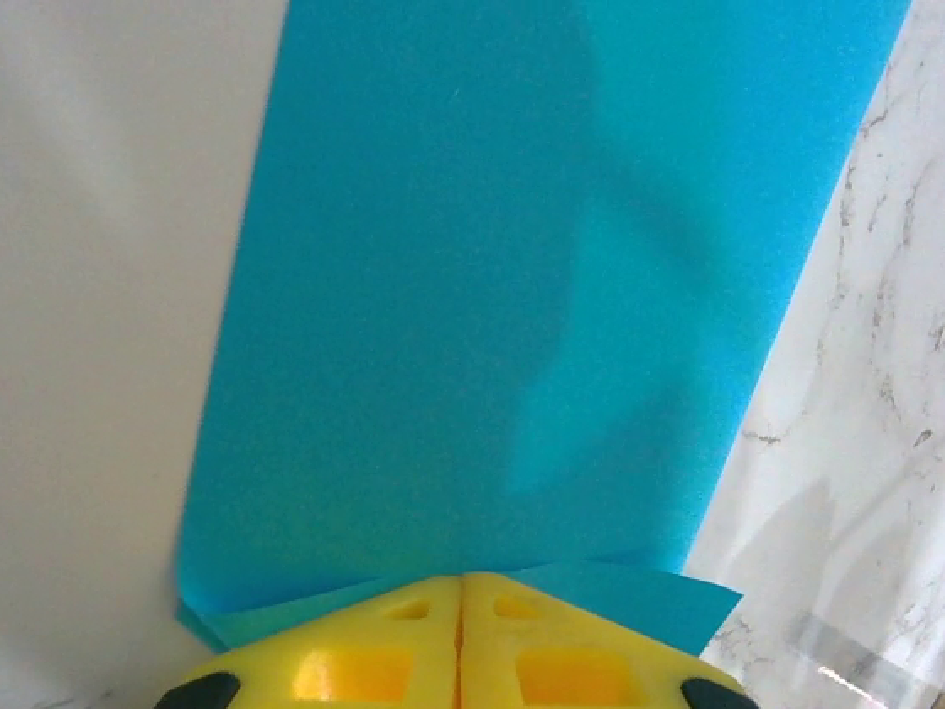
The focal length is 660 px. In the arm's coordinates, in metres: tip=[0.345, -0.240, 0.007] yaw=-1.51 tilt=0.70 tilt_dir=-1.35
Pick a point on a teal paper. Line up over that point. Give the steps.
Teal paper: at (522, 287)
Where the gripper would land: (458, 608)
Error right in the image ≈ 0.007 m
Error up in the image ≈ 0.047 m
Image right, in the arm's axes = (cos(yaw), sin(yaw)) = (cos(-1.51), sin(-1.51)) = (0.061, -0.998)
Image up, in the arm's axes = (-sin(yaw), cos(yaw)) = (0.998, 0.061)
Move = error right · image right + error up · image up = 0.007 · (0.061, -0.998) + 0.047 · (0.998, 0.061) = (0.047, -0.004) m
Goal = tip + move = (0.345, -0.240) + (0.047, -0.004) = (0.392, -0.244) m
Length of the move = √(0.047² + (-0.004)²) = 0.047 m
Lined up before the move (within 0.02 m)? 0.047 ≥ 0.02, so no
